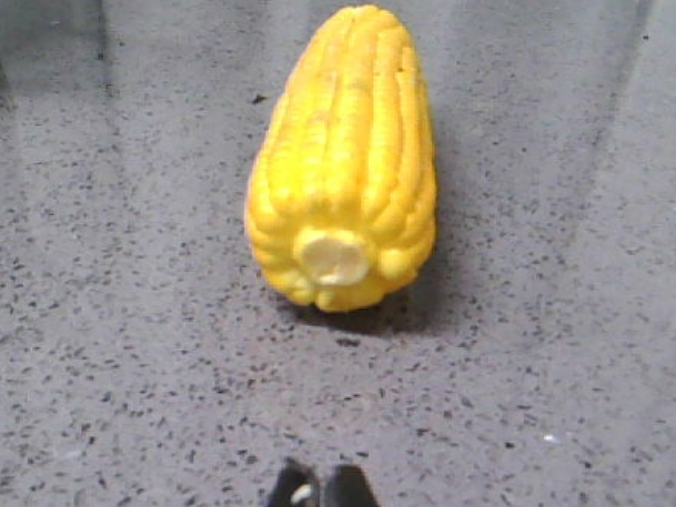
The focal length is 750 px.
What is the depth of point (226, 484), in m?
0.162
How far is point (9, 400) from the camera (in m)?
0.176
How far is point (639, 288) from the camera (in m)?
0.232
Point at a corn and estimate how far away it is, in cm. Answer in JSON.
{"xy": [341, 183], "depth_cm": 18.0}
